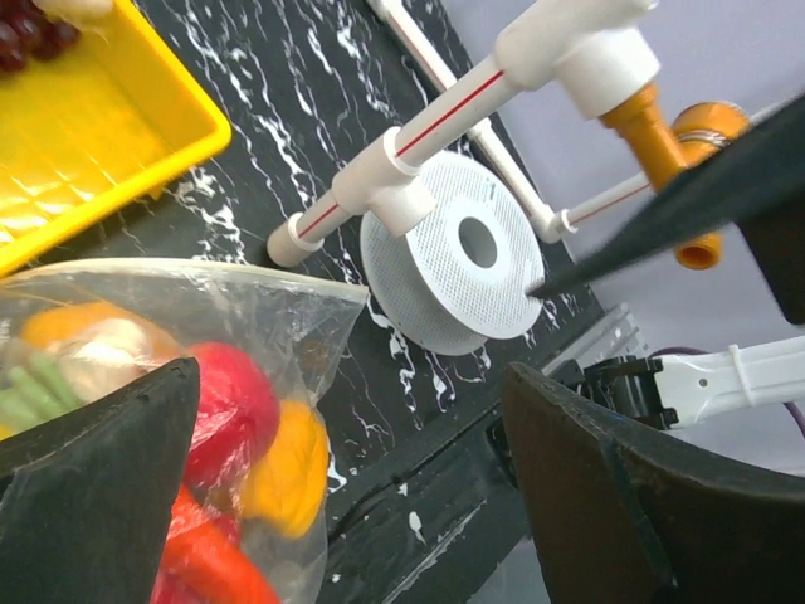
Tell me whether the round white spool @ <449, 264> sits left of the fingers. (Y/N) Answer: N
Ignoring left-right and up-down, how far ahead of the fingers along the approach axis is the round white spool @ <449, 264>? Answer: The round white spool @ <449, 264>: 270 millimetres.
